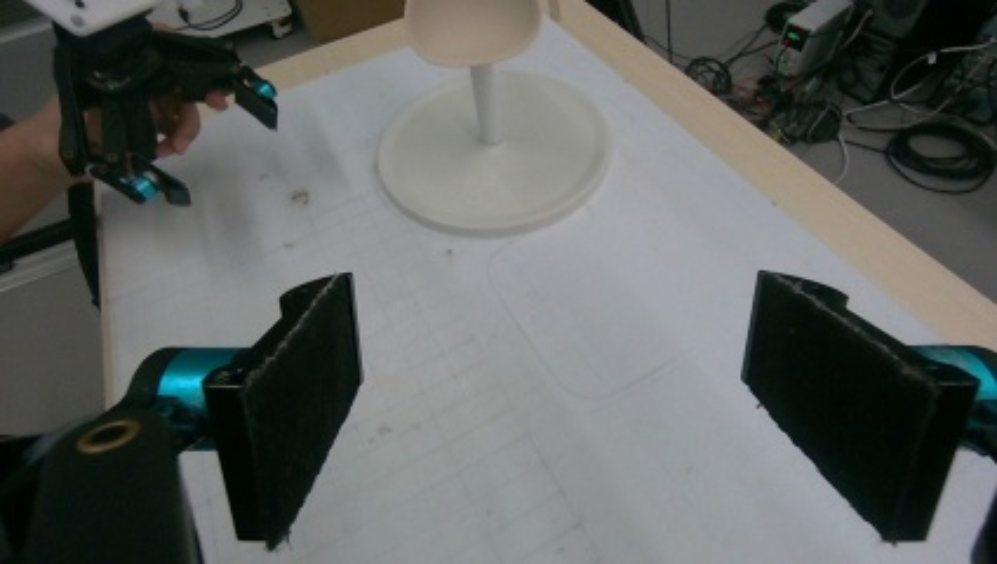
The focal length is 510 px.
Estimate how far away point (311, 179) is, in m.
0.462
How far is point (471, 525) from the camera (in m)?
0.282
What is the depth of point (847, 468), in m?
0.075
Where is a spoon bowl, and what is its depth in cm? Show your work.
Position in the image: (471, 29)
Edge pixels: (410, 34), (537, 34)
Span in the image = 537 - 410 = 127 px
Physical span ≈ 8.8 cm
Depth = focal length * physical span / span in the image = 510 * 8.8 / 127 = 35.3 cm
